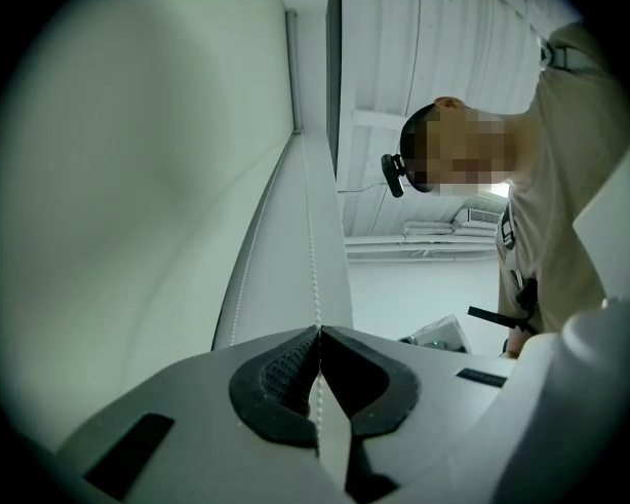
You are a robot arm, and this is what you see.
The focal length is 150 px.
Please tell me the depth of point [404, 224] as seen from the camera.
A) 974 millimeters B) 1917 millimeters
B

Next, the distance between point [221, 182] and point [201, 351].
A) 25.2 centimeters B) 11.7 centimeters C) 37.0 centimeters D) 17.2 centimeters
A

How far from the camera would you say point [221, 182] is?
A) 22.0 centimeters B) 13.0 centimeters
A

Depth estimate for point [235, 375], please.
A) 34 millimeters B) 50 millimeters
B

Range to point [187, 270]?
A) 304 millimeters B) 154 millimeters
B

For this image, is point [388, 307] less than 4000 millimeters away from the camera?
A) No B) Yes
B

